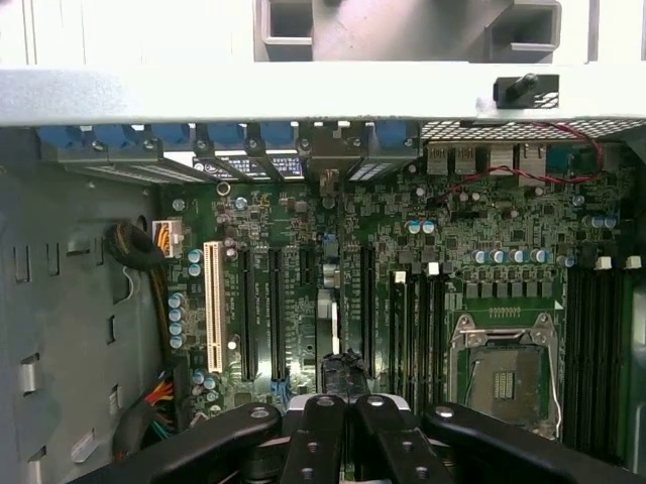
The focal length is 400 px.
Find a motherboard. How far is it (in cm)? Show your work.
Position in the image: (425, 272)
Edges: (167, 276), (619, 299)
Span in the image = √((619 − 167)² + (299 − 276)²) = 453 px
Physical span ≈ 31.0 cm
Distance = focal length × physical span ÷ span in the image = 400 × 31.0 ÷ 453 = 27.4 cm
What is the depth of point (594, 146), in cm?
24.1
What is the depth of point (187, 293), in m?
0.267
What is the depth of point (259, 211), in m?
0.266
